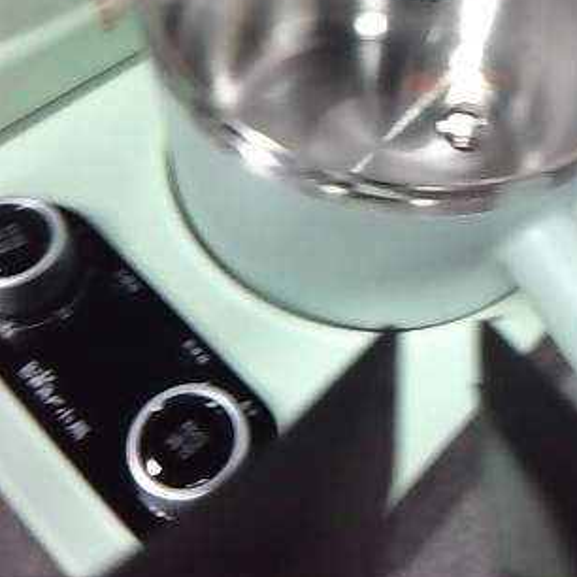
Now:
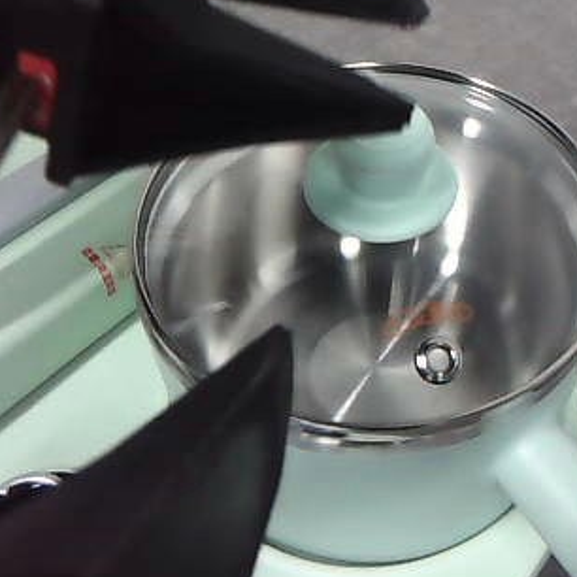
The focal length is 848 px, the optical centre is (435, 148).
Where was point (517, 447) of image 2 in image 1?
[528, 231]
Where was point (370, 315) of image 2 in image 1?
[381, 95]
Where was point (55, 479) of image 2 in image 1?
[41, 208]
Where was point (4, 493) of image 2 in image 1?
out of view
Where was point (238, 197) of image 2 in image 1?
out of view
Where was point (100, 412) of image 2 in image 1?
[90, 151]
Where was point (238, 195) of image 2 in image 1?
out of view
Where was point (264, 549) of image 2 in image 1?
[251, 303]
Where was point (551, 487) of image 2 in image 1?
[559, 271]
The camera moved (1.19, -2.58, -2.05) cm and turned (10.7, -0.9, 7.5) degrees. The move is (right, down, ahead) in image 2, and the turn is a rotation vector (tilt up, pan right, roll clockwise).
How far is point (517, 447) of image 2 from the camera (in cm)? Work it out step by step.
Same point in image 1: (528, 231)
Lens distortion: small
Without the rotation = (528, 231) rotated by (-10.7, 0.9, -7.5) degrees = (566, 381)
Parallax in y = 381 − 447 = -66 px
Pixels from centre = 381 − 148 = 233 px
Depth = (focal length × move down − pixels from centre × move ahead) ÷ parallax = (848 × (-2.58) − 233 × (-2.05)) ÷ (-66) = (-2187.84 − (-477.65)) ÷ (-66) = -1710.19 ÷ (-66) = 25.9 cm
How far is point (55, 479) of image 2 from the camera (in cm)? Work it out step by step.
Same point in image 1: (41, 208)
Lens distortion: small
Without the rotation = (41, 208) rotated by (-10.7, 0.9, -7.5) degrees = (65, 422)
Parallax in y = 422 − 479 = -57 px
Pixels from centre = 422 − 148 = 274 px
Depth = (focal length × move down − pixels from centre × move ahead) ÷ parallax = (848 × (-2.58) − 274 × (-2.05)) ÷ (-57) = (-2187.84 − (-561.7)) ÷ (-57) = -1626.14 ÷ (-57) = 28.5 cm
